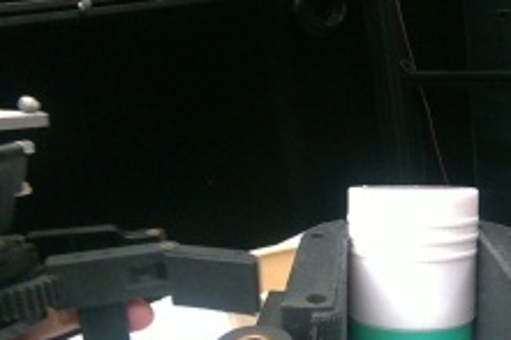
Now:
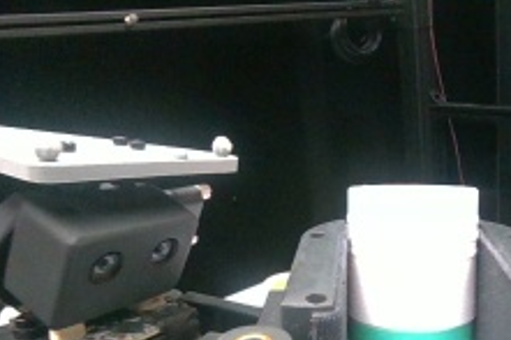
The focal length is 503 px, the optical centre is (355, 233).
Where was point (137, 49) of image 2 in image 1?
[95, 35]
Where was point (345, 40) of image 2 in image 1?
[310, 13]
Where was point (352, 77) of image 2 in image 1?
[320, 51]
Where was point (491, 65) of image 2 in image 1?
[459, 30]
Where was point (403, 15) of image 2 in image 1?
out of view
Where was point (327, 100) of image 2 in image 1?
[296, 76]
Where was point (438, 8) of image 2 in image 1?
out of view
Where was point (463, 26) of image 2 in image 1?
out of view
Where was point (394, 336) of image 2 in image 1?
moved
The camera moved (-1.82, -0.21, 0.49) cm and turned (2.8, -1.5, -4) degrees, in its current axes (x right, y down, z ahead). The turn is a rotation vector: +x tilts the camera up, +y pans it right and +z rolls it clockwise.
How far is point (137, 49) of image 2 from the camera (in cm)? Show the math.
Match in image 1: (95, 35)
Lens distortion: small
Without the rotation = (95, 35) rotated by (-2.8, 1.5, 4) degrees = (129, 49)
Disparity in x = 129 - 137 = -8 px, too small to triangulate
Depth by eye ~ 98.9 cm
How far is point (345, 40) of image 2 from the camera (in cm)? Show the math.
Match in image 1: (310, 13)
Lens distortion: small
Without the rotation = (310, 13) rotated by (-2.8, 1.5, 4) degrees = (338, 40)
Disparity in x = 338 - 345 = -7 px, too small to triangulate
Depth by eye ~ 133.3 cm
